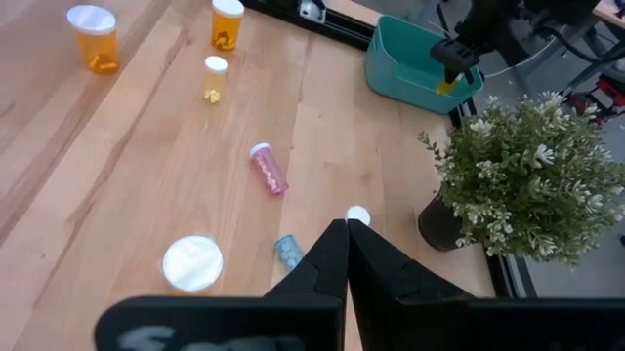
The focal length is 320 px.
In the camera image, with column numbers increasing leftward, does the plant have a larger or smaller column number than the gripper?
smaller
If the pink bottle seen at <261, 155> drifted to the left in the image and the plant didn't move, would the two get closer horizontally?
no
